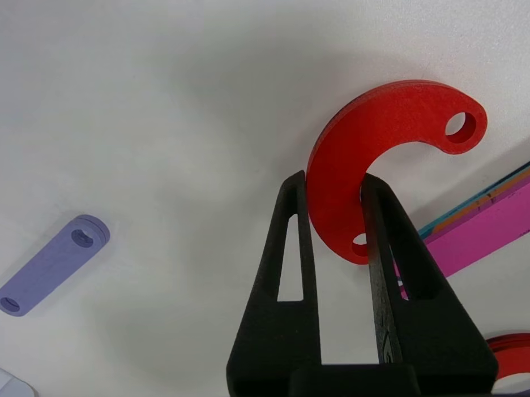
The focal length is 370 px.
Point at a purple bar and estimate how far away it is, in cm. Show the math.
Pixel: (79, 241)
Edge pixels: (38, 252), (65, 280)
Apparent span = sqrt((65 - 38)^2 + (280 - 252)^2) = 39 px
Physical span: about 1.9 cm
Depth = focal length * physical span / apparent span = 370 * 1.9 / 39 = 18.0 cm
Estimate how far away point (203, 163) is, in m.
0.150
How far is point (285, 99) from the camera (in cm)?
13.3
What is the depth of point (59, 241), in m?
0.172
